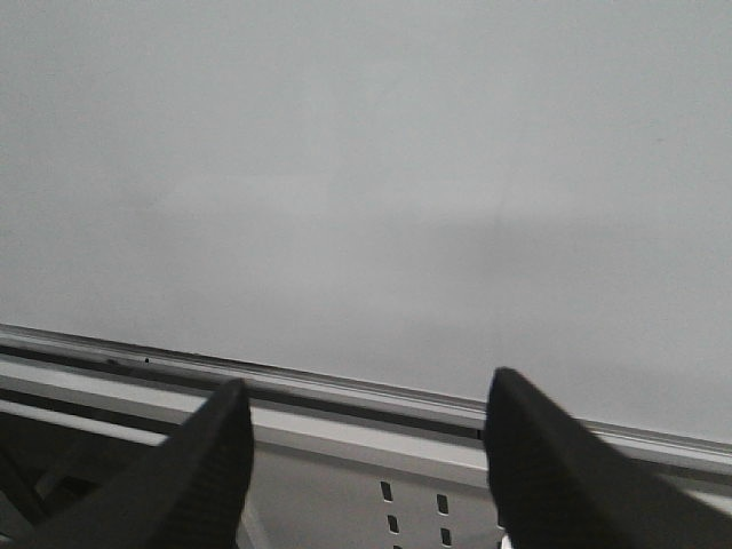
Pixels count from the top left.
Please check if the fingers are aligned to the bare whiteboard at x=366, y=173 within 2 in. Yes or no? yes
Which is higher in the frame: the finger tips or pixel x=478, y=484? the finger tips
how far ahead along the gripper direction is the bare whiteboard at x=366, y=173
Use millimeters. approximately 139 mm
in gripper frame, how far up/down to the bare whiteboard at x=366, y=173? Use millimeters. 23 mm up
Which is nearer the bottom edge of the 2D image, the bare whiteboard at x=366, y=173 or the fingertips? the fingertips
